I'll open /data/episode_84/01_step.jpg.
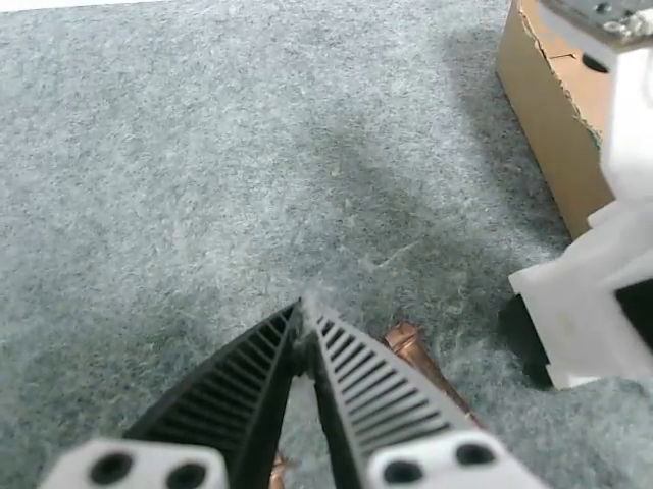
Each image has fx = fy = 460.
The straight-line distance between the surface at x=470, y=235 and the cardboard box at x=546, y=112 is 7.3cm.
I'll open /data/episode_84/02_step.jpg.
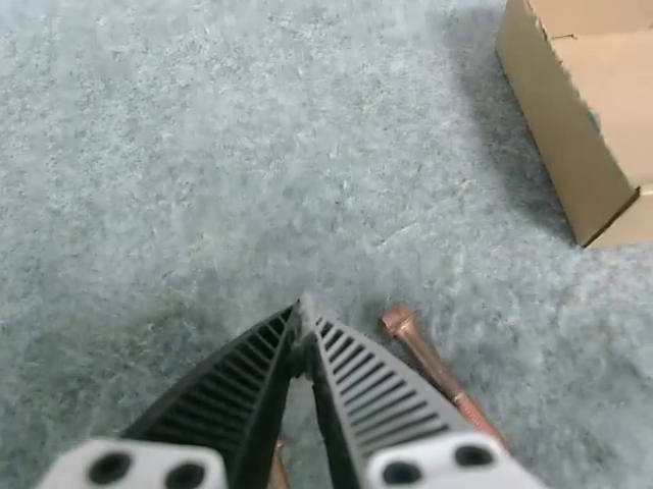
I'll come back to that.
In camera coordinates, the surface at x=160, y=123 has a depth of 27.5cm.
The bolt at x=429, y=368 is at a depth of 19.3cm.
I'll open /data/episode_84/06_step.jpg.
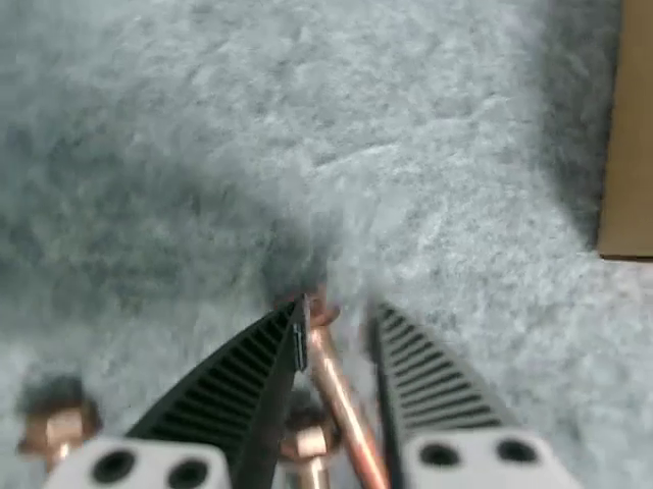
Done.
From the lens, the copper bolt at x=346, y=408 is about 13.5cm away.
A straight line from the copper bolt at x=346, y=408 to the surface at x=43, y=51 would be 13.4cm long.
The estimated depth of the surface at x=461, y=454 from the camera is 7.6cm.
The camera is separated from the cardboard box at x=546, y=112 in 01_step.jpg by 23.4cm.
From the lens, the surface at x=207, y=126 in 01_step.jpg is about 28.4cm away.
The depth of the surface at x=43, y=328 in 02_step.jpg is 21.8cm.
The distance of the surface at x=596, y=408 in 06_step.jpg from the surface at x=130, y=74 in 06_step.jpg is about 18.2cm.
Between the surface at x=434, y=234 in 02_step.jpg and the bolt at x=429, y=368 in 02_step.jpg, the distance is 7.0cm.
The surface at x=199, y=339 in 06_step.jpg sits 13.5cm from the camera.
